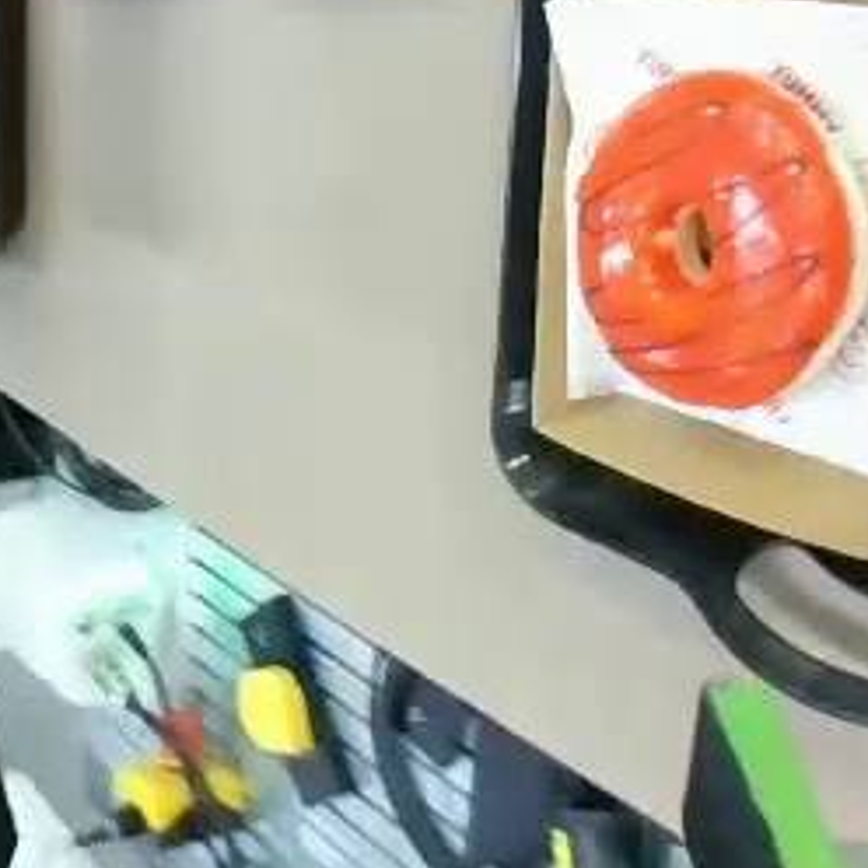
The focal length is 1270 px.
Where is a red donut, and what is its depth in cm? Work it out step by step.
Location: (722, 218)
Edge pixels: (722, 75), (722, 407)
Apparent size = 407 - 75 = 332 px
Actual size ≈ 9.1 cm
Depth = focal length · actual size / apparent size = 1270 · 9.1 / 332 = 34.8 cm
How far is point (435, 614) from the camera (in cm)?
52.1
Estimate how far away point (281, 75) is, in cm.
56.0
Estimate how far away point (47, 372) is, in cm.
82.8
